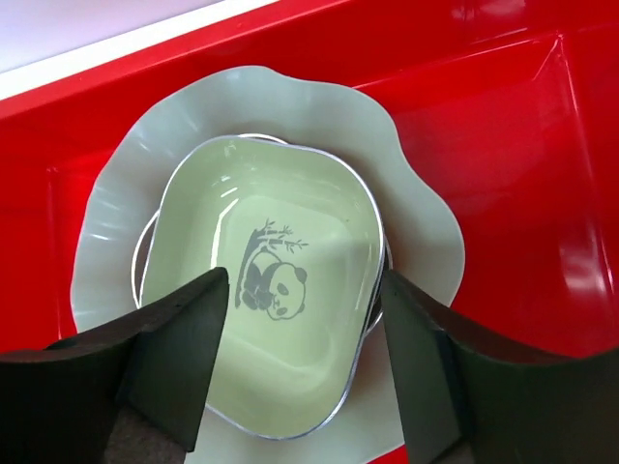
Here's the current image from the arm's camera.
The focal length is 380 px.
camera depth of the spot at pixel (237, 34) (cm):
18.9
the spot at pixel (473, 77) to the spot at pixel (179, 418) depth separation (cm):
12.8
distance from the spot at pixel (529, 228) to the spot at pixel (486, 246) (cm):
2.5
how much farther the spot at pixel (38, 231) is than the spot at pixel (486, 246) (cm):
8.6
